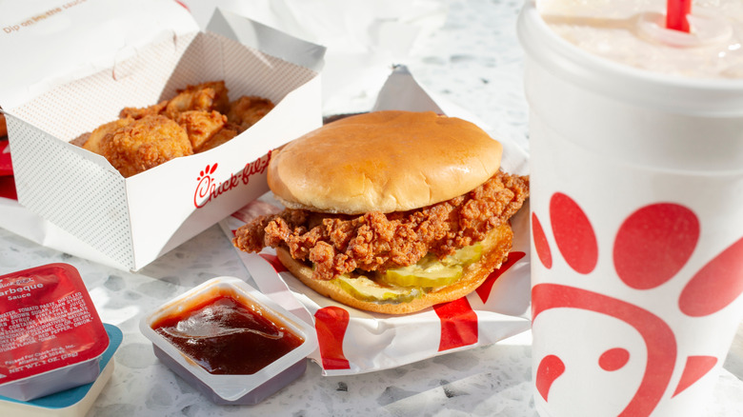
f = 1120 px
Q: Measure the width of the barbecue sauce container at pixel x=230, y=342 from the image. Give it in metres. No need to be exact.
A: 0.05
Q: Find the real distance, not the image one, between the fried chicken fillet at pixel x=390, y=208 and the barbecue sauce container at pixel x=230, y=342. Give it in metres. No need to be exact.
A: 0.09
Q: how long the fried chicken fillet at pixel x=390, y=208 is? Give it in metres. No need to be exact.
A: 0.13
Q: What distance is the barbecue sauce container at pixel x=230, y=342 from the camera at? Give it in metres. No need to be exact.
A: 0.46
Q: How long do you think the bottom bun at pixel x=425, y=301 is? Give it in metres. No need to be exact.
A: 0.09
